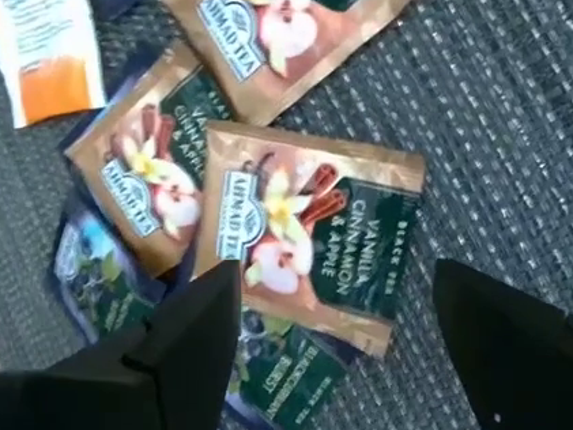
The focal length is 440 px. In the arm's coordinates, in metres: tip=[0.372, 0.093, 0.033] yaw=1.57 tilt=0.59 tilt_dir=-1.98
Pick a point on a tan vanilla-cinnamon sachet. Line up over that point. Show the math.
Tan vanilla-cinnamon sachet: at (316, 233)
Where the gripper would land: (397, 245)
Error right in the image ≈ -0.028 m
Error up in the image ≈ 0.001 m
Image right, in the arm's axes = (cos(yaw), sin(yaw)) = (cos(1.57), sin(1.57)) = (0.001, 1.000)
Image up, in the arm's axes = (-sin(yaw), cos(yaw)) = (-1.000, 0.001)
Move = error right × image right + error up × image up = -0.028 × (0.001, 1.000) + 0.001 × (-1.000, 0.001) = (-0.001, -0.028) m
New position = tip + move = (0.372, 0.093) + (-0.001, -0.028) = (0.371, 0.065) m
Length of the move = √((-0.001)² + (-0.028)²) = 0.028 m
Lined up to begin with (within 0.02 m)? 0.028 ≥ 0.02, so no
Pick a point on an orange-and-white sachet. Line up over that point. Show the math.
Orange-and-white sachet: at (38, 37)
Where the gripper would land: (397, 245)
Error right in the image ≈ -0.171 m
Error up in the image ≈ 0.080 m
Image right, in the arm's axes = (cos(yaw), sin(yaw)) = (cos(1.57), sin(1.57)) = (0.001, 1.000)
Image up, in the arm's axes = (-sin(yaw), cos(yaw)) = (-1.000, 0.001)
Move = error right × image right + error up × image up = -0.171 × (0.001, 1.000) + 0.080 × (-1.000, 0.001) = (-0.080, -0.171) m
New position = tip + move = (0.372, 0.093) + (-0.080, -0.171) = (0.292, -0.078) m
Length of the move = √((-0.080)² + (-0.171)²) = 0.189 m
Lined up to begin with (within 0.02 m)? 0.189 ≥ 0.02, so no
